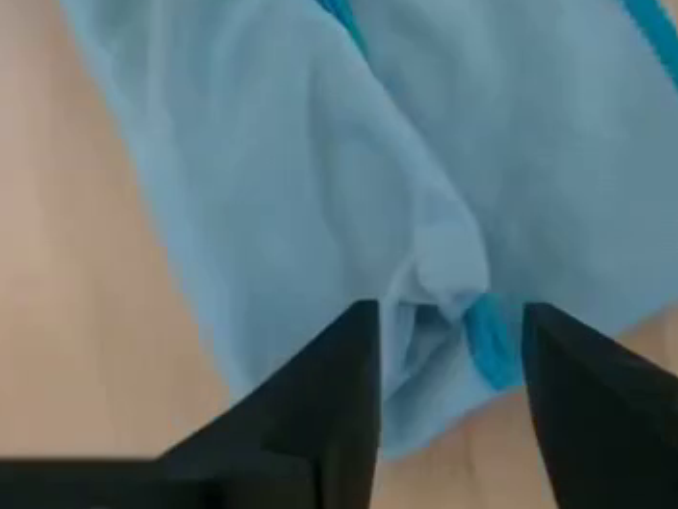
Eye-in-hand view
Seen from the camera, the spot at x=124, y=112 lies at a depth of 6.7 inches.
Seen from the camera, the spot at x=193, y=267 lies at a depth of 6.3 inches.
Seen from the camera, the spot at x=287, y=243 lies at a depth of 6.0 inches.
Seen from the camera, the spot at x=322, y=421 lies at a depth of 2.7 inches.
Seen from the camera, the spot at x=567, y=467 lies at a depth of 3.3 inches.
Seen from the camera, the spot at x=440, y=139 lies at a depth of 5.8 inches.
